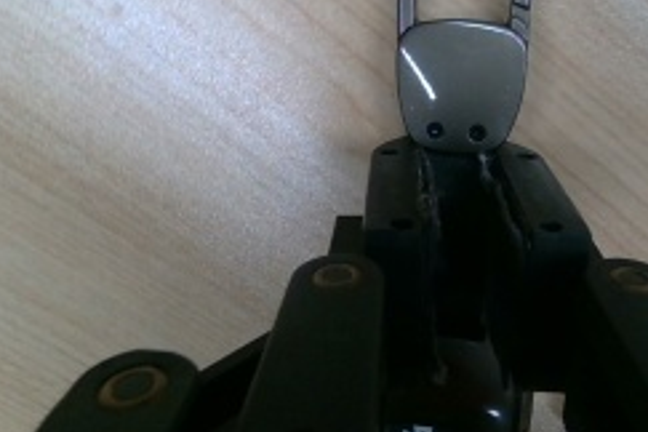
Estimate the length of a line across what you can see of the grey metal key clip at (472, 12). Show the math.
Real size ≈ 2.1 cm
Edges: (398, 12), (529, 12)
Size in pixels = 529 - 398 = 131 px
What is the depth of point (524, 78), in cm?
7.9
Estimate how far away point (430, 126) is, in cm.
8.2
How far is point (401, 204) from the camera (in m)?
0.07
